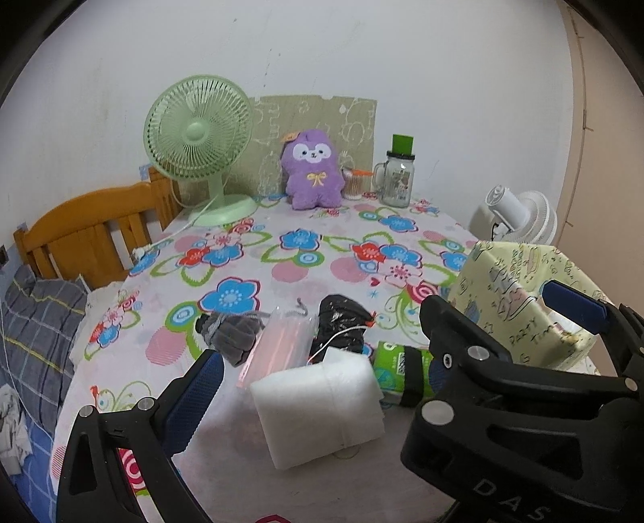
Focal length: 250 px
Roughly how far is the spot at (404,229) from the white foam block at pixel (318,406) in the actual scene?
16.5 inches.
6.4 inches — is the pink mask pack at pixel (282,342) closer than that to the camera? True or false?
False.
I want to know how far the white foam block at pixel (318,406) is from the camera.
6.2 inches.
